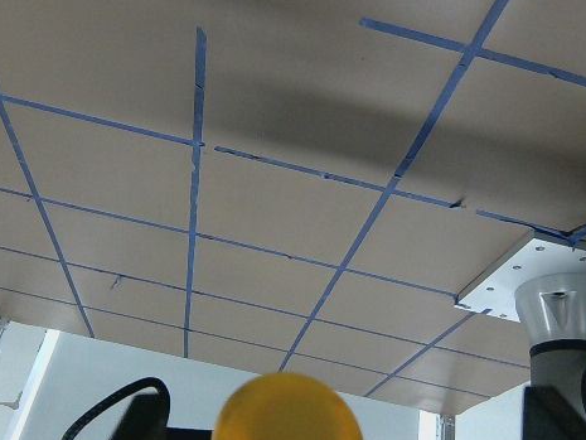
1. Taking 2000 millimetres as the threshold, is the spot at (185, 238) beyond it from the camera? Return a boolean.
false
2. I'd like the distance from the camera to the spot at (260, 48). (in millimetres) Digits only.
539
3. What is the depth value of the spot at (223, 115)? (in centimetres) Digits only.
63.3
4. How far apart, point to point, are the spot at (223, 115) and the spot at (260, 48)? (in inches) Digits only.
4.5
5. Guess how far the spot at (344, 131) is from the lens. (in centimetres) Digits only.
62.2
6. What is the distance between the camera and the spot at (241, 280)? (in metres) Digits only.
1.020
